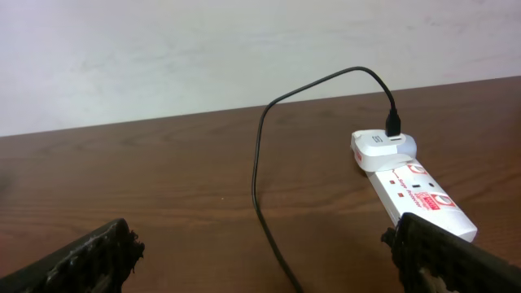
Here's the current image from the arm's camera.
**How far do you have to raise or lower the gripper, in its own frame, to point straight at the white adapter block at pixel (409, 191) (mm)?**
Down by 100 mm.

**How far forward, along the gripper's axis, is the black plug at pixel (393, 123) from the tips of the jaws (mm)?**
243 mm.

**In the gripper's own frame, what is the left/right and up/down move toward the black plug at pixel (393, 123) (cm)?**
Right by 16.9 cm, down by 4.1 cm.

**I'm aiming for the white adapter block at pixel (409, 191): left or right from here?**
Right.

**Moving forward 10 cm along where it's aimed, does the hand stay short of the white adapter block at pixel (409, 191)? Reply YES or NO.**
YES.

